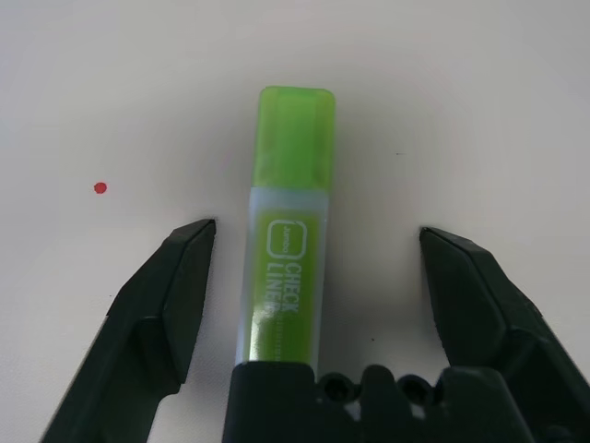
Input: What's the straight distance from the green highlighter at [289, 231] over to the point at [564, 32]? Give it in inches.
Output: That's roughly 5.0 in.
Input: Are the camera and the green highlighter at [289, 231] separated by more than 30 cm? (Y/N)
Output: N.
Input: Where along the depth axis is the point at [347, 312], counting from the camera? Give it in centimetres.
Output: Depth: 12.5 cm.
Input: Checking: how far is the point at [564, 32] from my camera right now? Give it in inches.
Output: Looks like 5.2 in.
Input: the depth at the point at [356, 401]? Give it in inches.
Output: About 2.4 in.
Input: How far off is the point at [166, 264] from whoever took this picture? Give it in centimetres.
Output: Depth: 9.0 cm.
